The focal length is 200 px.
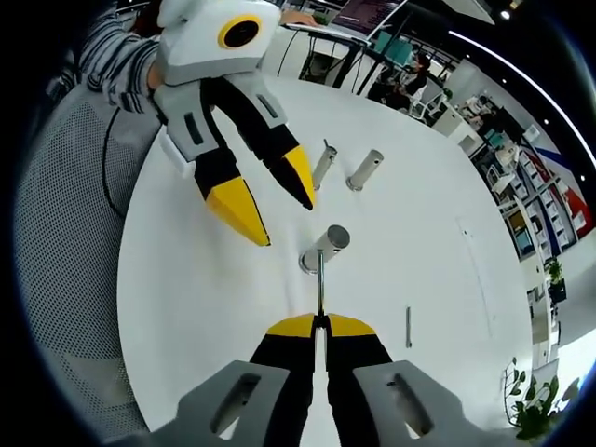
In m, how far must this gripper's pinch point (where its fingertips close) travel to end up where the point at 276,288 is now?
0.06

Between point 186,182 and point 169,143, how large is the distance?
12.0 centimetres

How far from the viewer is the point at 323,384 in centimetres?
14.0

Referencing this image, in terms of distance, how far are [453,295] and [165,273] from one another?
1.272 feet

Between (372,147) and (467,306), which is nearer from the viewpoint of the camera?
(467,306)

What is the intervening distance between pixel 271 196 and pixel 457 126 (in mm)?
3524

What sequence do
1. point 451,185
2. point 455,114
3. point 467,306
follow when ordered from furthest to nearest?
point 455,114
point 451,185
point 467,306

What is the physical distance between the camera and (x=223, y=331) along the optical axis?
0.456 ft

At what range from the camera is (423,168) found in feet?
1.29

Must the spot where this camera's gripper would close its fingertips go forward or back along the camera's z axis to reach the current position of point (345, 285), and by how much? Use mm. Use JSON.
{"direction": "forward", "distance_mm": 72}

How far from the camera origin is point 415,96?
5.394 ft

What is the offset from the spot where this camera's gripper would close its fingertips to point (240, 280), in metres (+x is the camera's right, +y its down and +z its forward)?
(-0.066, -0.014, 0.041)

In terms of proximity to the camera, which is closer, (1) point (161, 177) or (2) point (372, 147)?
(1) point (161, 177)

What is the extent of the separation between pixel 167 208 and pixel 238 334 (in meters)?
0.15

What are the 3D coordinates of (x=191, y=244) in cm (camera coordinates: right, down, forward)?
(-11.3, 1.6, 16.4)

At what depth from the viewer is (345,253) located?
0.21 meters

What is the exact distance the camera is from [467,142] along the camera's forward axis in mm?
2480

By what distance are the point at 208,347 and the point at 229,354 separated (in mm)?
19

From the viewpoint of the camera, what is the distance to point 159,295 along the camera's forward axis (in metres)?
0.13

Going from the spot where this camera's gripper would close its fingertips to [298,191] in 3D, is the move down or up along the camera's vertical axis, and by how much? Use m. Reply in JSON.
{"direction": "up", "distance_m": 0.089}

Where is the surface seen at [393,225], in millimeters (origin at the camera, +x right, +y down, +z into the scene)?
(119, -2, 263)

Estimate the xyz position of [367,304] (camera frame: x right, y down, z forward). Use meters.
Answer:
(0.062, 0.083, 0.194)

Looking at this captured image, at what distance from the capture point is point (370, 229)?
24.4 centimetres

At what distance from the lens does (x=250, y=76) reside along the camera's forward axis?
0.387 feet

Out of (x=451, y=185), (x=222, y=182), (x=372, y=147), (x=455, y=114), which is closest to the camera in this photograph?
(x=222, y=182)

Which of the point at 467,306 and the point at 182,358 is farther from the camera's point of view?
the point at 467,306

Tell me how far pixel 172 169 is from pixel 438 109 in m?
3.90
